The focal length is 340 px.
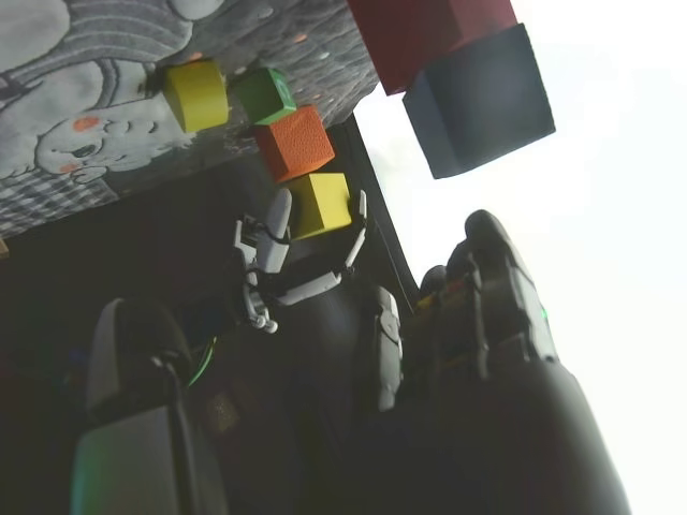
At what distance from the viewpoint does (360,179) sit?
22.56 inches

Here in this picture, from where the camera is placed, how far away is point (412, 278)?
64.9cm
